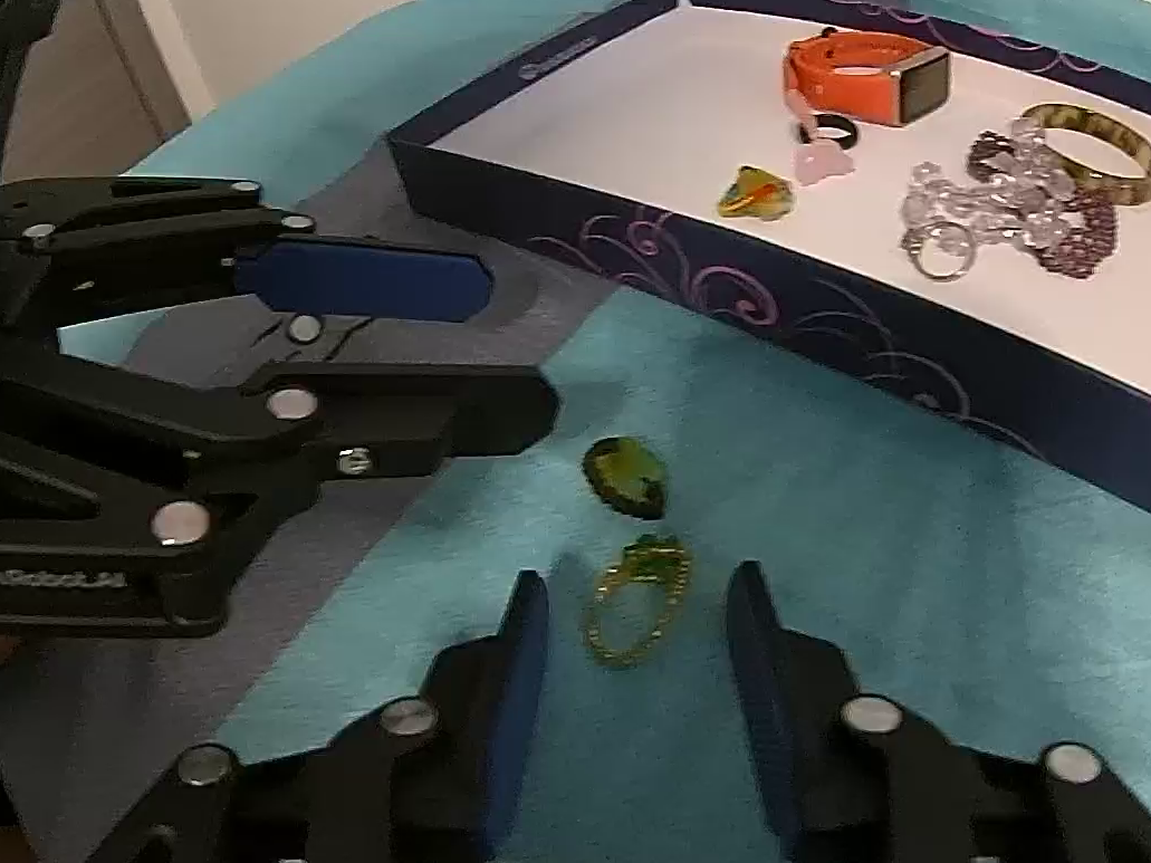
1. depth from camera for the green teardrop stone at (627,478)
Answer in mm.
142 mm.
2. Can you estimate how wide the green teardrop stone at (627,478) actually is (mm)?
17 mm.
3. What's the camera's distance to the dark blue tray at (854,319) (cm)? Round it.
14 cm.
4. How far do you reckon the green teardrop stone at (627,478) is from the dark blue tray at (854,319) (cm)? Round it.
6 cm.
